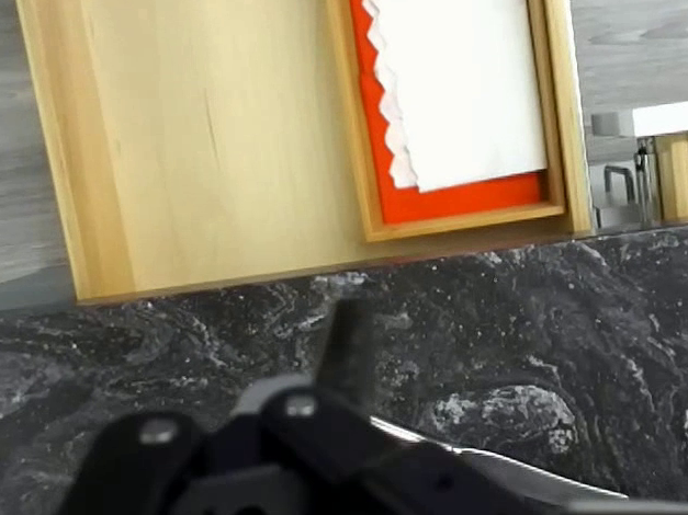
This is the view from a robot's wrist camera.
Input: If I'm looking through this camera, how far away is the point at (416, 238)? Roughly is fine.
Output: About 64 cm.
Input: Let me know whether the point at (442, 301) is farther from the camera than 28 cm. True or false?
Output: True
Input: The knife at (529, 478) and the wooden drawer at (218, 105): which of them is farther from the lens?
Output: the wooden drawer
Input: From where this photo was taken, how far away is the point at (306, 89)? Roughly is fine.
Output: Its depth is about 66 cm.
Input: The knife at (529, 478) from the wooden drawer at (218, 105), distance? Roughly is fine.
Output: It's about 38 cm.
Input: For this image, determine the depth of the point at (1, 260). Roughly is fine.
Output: Its depth is about 148 cm.
